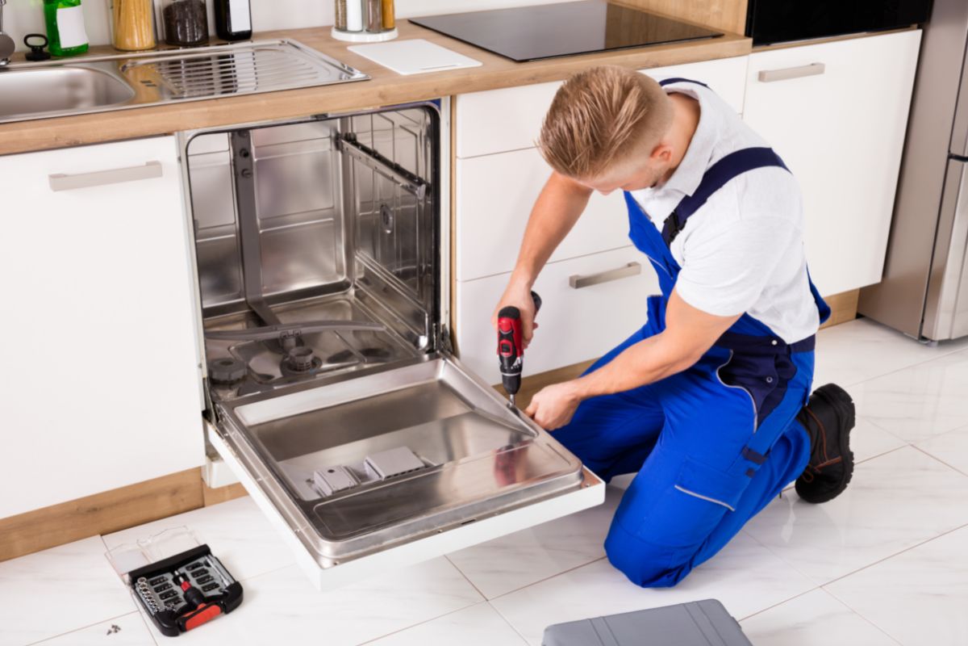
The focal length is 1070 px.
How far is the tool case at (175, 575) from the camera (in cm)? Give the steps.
Endpoints: (149, 538), (208, 622)
Real size ≈ 18.8 cm
Size in pixels = √((208 - 149)² + (622 - 538)²) = 103 px
Distance = focal length · real size / size in pixels = 1070 · 18.8 / 103 = 195.3 cm
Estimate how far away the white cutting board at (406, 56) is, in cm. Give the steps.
Endpoints: (347, 49), (481, 65)
Real size ≈ 27.1 cm
Size in pixels = √((481 - 347)² + (65 - 49)²) = 135 px
Distance = focal length · real size / size in pixels = 1070 · 27.1 / 135 = 214.8 cm
